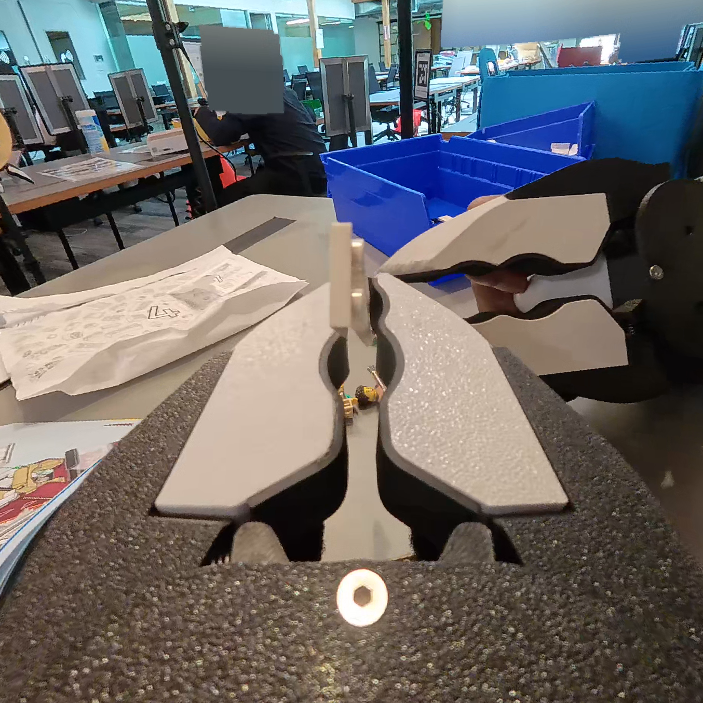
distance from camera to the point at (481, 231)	0.15 m
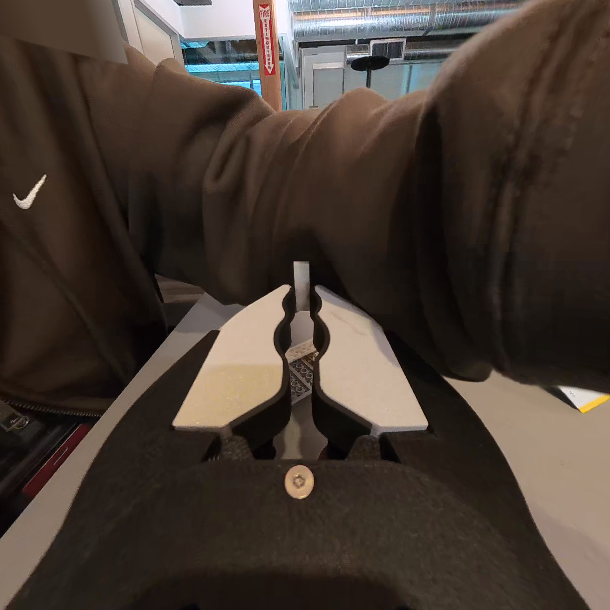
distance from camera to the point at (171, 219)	0.23 m
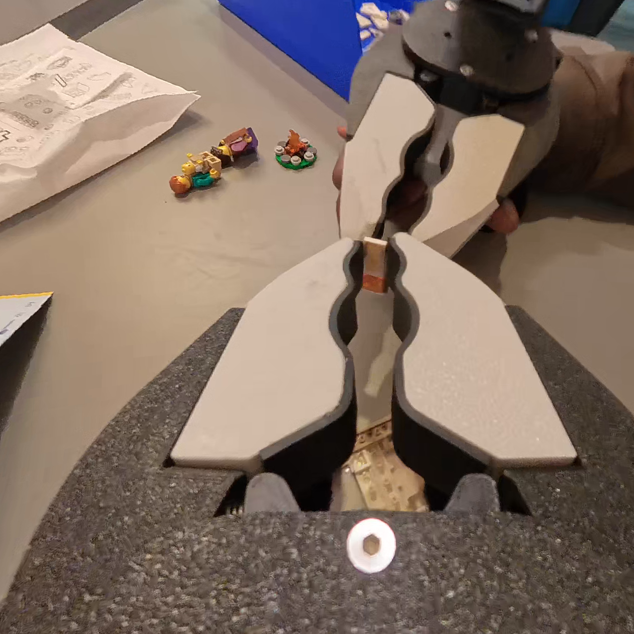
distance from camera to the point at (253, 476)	0.07 m
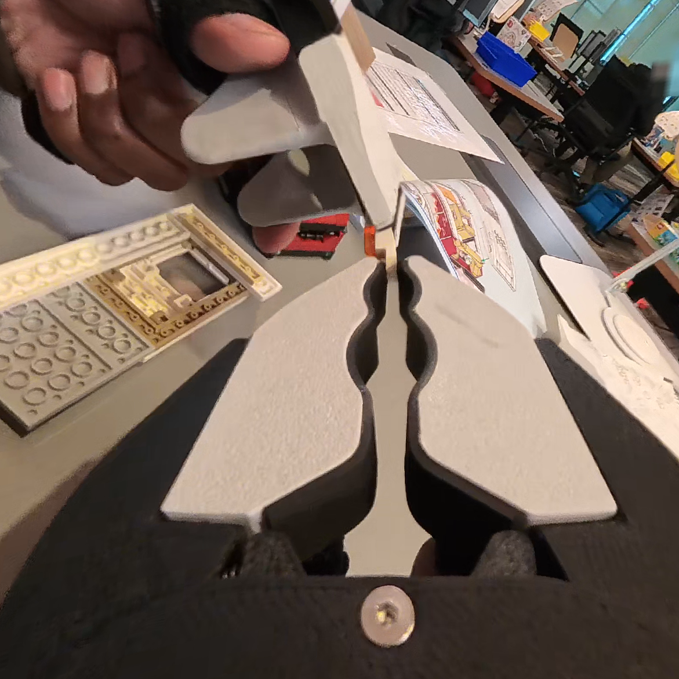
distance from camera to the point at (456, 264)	0.30 m
